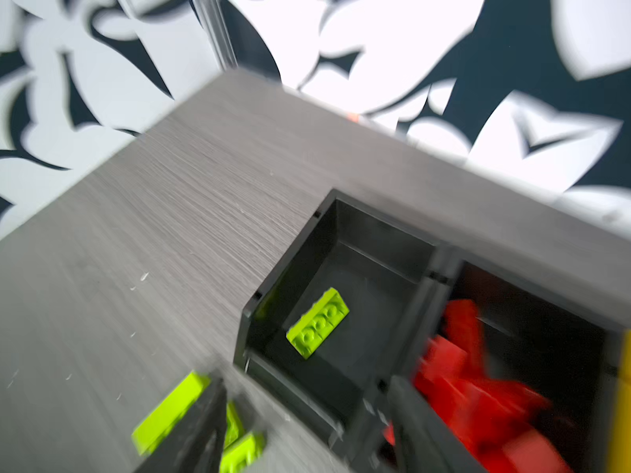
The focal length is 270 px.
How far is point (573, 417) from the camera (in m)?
0.18
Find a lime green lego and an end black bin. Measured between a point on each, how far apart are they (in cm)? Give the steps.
Lime green lego: at (309, 332), depth ≈ 26.3 cm
End black bin: at (354, 252), depth ≈ 32.2 cm
Gap in the image plane ≈ 8.9 cm
Depth gap = 32.2 - 26.3 = 5.9 cm
Distance = √(gap in the image plane² + depth gap²) = √(8.9² + 5.9²) = 10.7 cm
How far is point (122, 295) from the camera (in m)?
0.34
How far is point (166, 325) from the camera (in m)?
0.31
